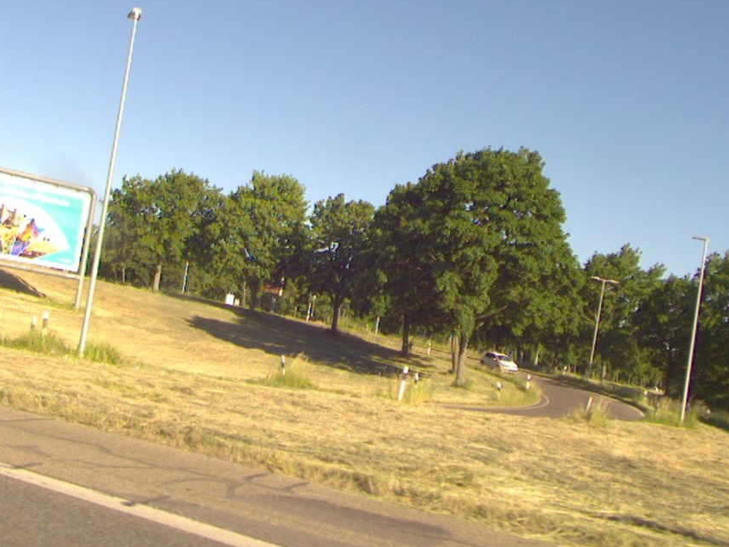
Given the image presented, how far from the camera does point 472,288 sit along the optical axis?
4981 cm

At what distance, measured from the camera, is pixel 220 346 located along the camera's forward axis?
5681 centimetres

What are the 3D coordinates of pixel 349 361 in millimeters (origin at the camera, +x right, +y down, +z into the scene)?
(-1201, 6298, 62886)

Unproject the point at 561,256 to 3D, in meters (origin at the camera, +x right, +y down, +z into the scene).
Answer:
(10.77, -0.87, 48.64)

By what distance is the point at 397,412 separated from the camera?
2330 cm

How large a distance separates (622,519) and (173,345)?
44998 mm

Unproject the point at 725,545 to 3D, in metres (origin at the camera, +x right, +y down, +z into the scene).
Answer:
(3.17, 2.33, 7.80)

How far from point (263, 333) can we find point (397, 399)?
48.7m

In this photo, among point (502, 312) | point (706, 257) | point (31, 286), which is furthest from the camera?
point (706, 257)

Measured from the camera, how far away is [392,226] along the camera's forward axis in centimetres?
5241

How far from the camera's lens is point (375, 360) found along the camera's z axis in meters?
68.3

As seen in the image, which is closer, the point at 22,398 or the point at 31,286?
the point at 22,398

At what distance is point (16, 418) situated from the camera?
9047 millimetres

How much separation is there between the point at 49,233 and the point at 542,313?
31668 millimetres

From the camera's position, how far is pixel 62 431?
8.73 meters

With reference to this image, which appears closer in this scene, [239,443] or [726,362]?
[239,443]

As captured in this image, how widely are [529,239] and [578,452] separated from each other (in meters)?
27.0

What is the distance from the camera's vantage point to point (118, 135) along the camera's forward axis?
2072 cm

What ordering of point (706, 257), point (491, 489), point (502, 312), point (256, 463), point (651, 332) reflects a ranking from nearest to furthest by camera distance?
1. point (256, 463)
2. point (491, 489)
3. point (502, 312)
4. point (706, 257)
5. point (651, 332)

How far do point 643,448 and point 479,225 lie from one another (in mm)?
30414

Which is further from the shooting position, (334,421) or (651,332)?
(651,332)

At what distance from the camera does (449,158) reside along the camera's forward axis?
5437 cm

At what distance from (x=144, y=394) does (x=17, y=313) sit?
38.4 metres
